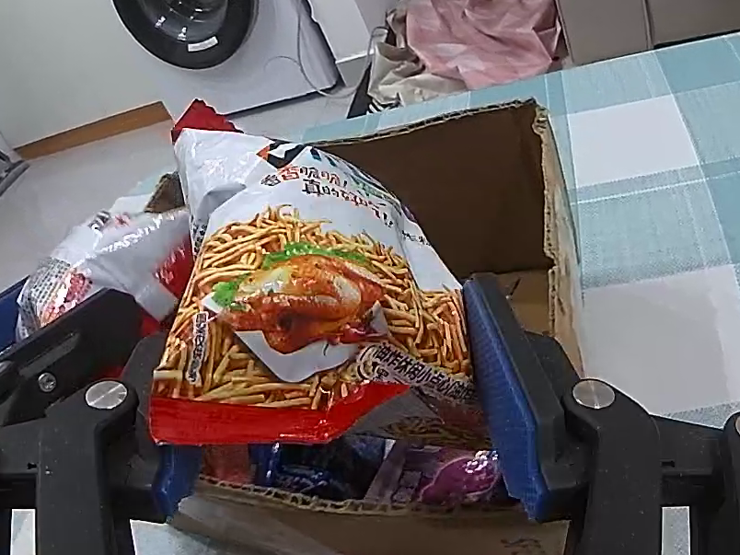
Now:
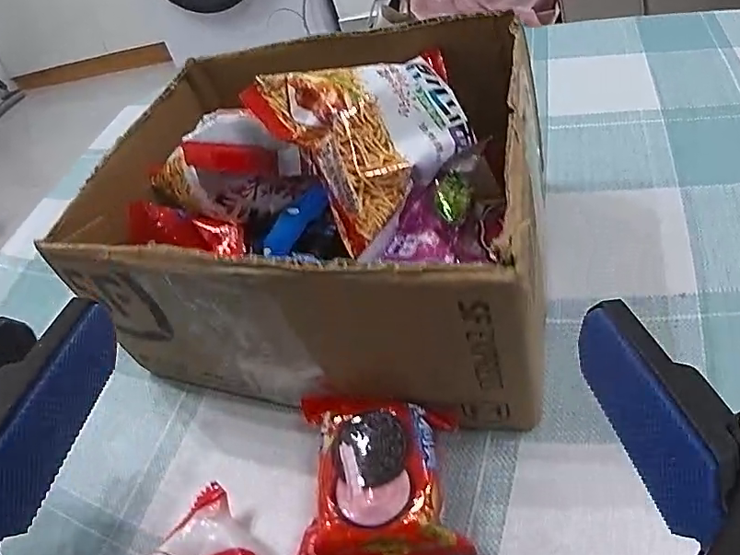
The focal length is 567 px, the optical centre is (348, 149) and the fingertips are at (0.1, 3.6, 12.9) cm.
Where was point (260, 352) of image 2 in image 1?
[281, 542]
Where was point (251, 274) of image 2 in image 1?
[262, 505]
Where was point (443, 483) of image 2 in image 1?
out of view
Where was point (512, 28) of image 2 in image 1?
[536, 128]
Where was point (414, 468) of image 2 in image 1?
out of view
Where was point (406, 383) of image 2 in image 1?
out of view
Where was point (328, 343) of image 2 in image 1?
[355, 547]
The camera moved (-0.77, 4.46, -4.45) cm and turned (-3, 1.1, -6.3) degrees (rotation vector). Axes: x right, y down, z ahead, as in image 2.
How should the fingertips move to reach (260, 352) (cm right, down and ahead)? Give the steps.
Same point in image 1: (281, 542)
Lens distortion: too large to triangulate
Estimated depth ≈ 21.6 cm
Right of the camera ≈ -3.5 cm
Down from the camera ≈ 8.2 cm
Offset = (right, down, depth) - fingertips = (-3.5, 8.2, 21.6) - (0.1, 3.6, 12.9) = (-3.6, 4.6, 8.7) cm
Between the fingers? no
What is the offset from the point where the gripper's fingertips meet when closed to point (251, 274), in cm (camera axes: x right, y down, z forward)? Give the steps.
Same point in image 1: (262, 505)
Lens distortion: too large to triangulate
Estimated depth ≈ 17.9 cm
Right of the camera ≈ -3.1 cm
Down from the camera ≈ 4.1 cm
Offset = (right, down, depth) - fingertips = (-3.1, 4.1, 17.9) - (0.1, 3.6, 12.9) = (-3.2, 0.5, 5.0) cm
Between the fingers? no
